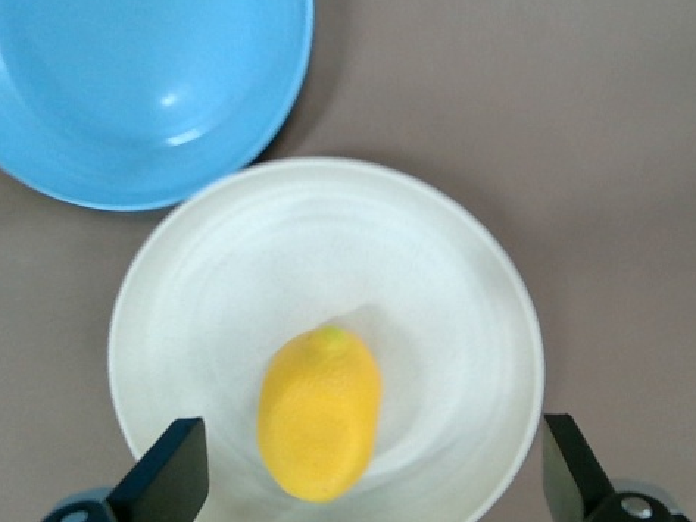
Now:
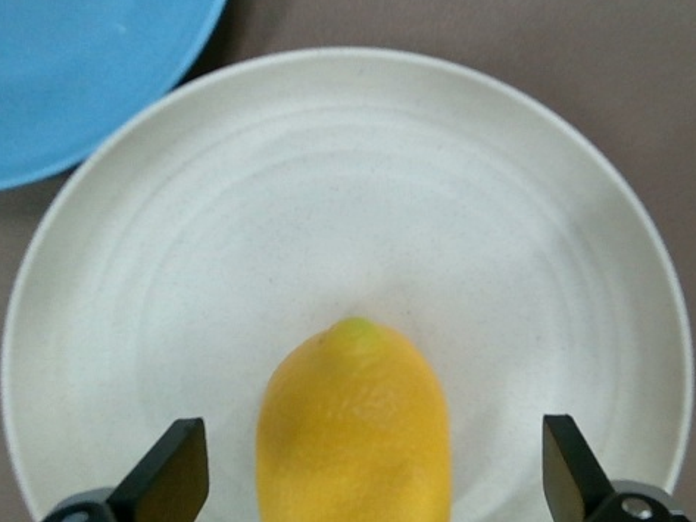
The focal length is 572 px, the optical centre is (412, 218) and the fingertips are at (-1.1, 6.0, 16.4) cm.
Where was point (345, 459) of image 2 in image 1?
[310, 409]
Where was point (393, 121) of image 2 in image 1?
[378, 203]
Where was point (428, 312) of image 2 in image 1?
[384, 327]
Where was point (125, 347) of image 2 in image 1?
[185, 316]
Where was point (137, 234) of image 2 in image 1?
[204, 247]
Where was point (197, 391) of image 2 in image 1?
[226, 353]
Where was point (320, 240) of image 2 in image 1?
[320, 269]
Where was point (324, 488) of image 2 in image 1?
[296, 424]
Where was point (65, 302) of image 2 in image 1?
[153, 284]
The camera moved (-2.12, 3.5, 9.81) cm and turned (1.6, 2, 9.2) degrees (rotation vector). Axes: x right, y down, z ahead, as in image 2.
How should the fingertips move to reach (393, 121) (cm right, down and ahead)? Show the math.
In image 1: (378, 203)
Lens distortion: small
With the camera's turn undone = (378, 203) rotated by (-1.6, -2, -9.2) degrees = (357, 226)
Shift in y = 226 - 121 = 105 px
Pixels from centre = 226 - 218 = 8 px
Depth = (focal length * move down - pixels from centre * move ahead) / shift = (572 * 3.5 - 8 * 9.81) / 105 = (2002 - 78.48) / 105 = 1923.52 / 105 = 18.3 cm
Right of the camera = (x - centre x) * depth / focal length = (393 - 412) * 18.3 / 572 = -0.6 cm
Down from the camera = (y - centre y) * depth / focal length = (121 - 218) * 18.3 / 572 = -3.1 cm
Offset = (right, down, depth) - fingertips = (-0.6, -3.1, 18.3) - (-1.1, 6.0, 16.4) = (0.5, -9.1, 1.9) cm
Between the fingers? no
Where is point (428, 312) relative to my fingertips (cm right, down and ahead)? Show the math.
In image 1: (384, 327)
Lens distortion: small
With the camera's turn undone = (384, 327) rotated by (-1.6, -2, -9.2) degrees = (383, 349)
Shift in x = 383 - 428 = -45 px
Pixels from centre = 383 - 412 = -29 px
Depth = (focal length * move right - pixels from centre * move ahead) / shift = (572 * (-2.12) - (-29) * 9.81) / (-45) = (-1212.64 - (-284.49)) / (-45) = -928.15 / (-45) = 20.6 cm
Right of the camera = (x - centre x) * depth / focal length = (428 - 412) * 20.6 / 572 = 0.6 cm
Down from the camera = (y - centre y) * depth / focal length = (312 - 218) * 20.6 / 572 = 3.4 cm
Offset = (right, down, depth) - fingertips = (0.6, 3.4, 20.6) - (-1.1, 6.0, 16.4) = (1.7, -2.6, 4.2) cm
Between the fingers? no
